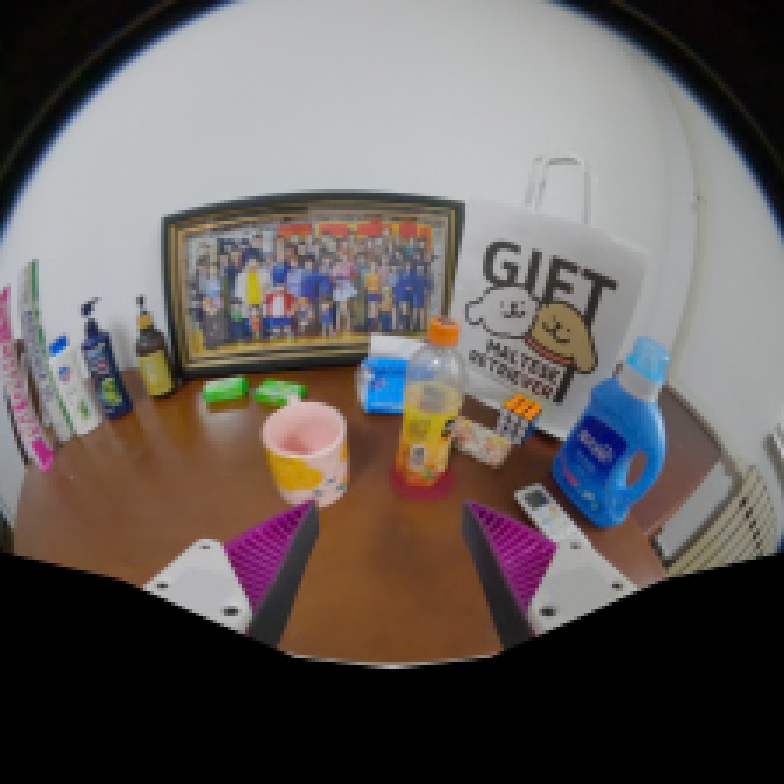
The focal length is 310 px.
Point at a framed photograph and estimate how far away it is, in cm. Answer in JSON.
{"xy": [299, 278], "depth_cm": 53.7}
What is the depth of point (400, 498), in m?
0.37
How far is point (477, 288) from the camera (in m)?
0.48
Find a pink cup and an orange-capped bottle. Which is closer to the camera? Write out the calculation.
Pink cup: at (313, 474), depth ≈ 30.7 cm
Orange-capped bottle: at (435, 376), depth ≈ 27.7 cm
Comparison: 27.7 < 30.7
Closer to the camera: orange-capped bottle
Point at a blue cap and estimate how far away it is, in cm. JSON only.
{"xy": [649, 358], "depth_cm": 24.5}
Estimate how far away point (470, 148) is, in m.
0.51
